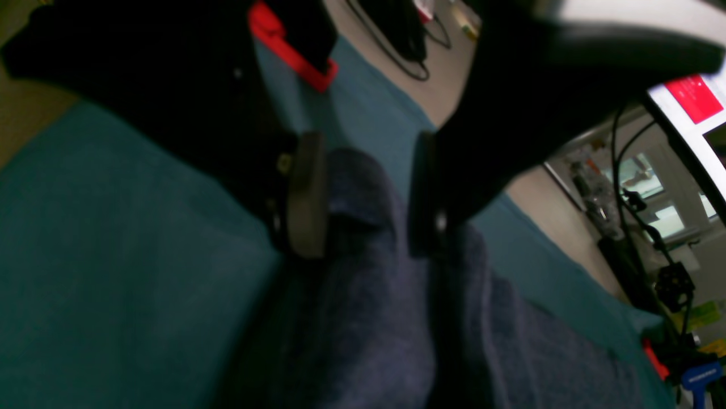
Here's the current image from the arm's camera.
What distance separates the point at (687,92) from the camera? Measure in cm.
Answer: 52.0
